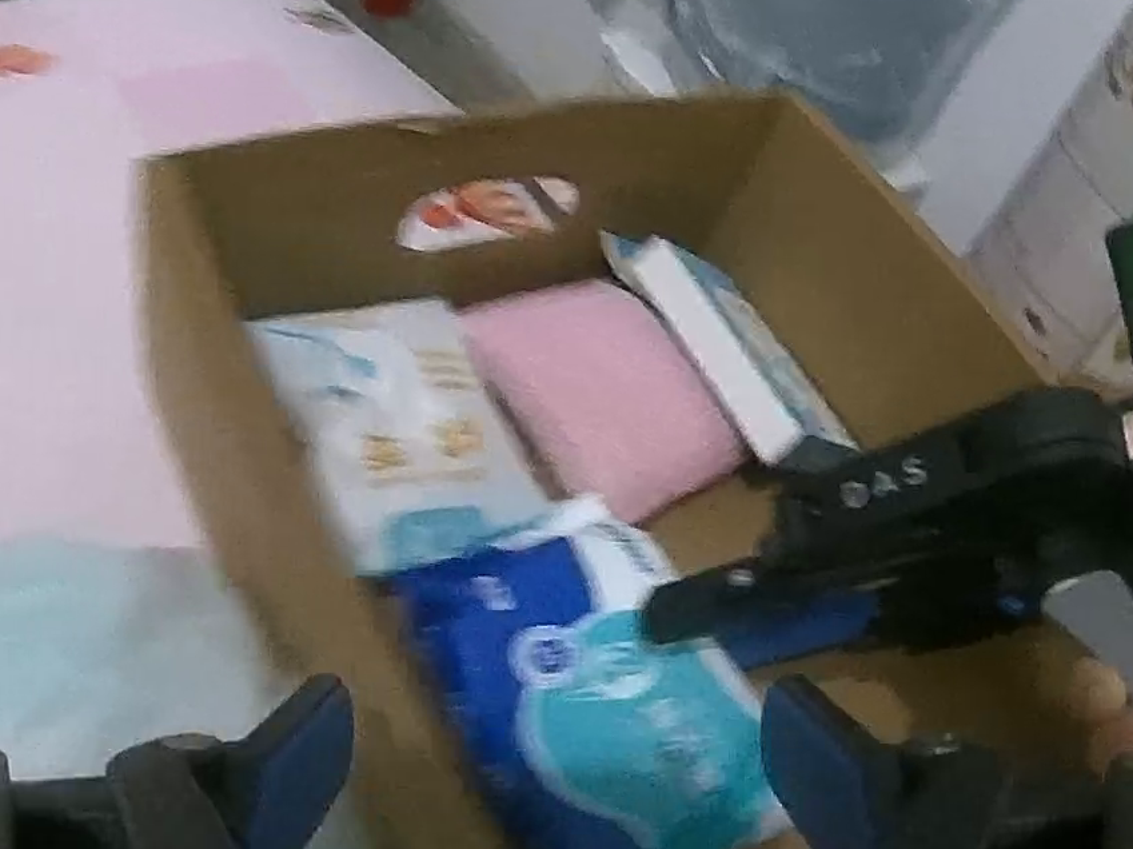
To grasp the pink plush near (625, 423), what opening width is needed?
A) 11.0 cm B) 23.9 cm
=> A
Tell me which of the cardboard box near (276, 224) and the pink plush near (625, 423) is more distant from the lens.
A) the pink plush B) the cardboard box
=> A
